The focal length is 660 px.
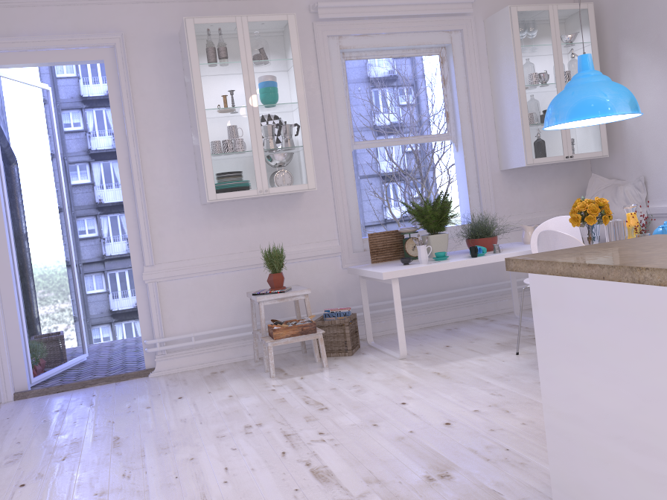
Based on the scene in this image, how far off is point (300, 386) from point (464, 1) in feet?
11.5

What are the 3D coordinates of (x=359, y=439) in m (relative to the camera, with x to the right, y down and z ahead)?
(0.12, 0.88, 3.10)

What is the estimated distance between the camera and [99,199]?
26.1 ft

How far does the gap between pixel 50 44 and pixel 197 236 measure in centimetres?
173

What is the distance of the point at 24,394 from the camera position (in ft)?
15.4

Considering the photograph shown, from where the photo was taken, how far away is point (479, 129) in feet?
18.8

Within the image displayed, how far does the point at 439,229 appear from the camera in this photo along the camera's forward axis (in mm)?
5047

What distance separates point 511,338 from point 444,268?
76 cm

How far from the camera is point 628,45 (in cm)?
548

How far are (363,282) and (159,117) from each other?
1.99m

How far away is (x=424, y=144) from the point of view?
364 inches

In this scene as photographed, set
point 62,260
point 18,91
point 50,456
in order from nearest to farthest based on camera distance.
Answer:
point 50,456
point 18,91
point 62,260

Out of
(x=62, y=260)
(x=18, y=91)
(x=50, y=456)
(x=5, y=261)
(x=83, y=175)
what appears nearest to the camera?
(x=50, y=456)

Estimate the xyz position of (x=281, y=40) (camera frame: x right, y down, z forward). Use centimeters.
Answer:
(-38, -153, 480)

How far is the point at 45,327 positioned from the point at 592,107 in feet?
14.0

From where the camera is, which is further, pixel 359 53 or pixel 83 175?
pixel 83 175

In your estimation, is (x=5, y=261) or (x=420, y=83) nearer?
(x=5, y=261)

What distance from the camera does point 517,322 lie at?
5.32 m

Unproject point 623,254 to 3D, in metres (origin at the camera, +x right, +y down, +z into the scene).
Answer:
(0.88, 0.01, 2.02)

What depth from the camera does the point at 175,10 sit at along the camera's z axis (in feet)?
16.2

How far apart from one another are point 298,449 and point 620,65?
14.4ft

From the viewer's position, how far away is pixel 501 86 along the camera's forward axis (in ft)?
18.5

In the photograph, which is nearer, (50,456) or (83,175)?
(50,456)
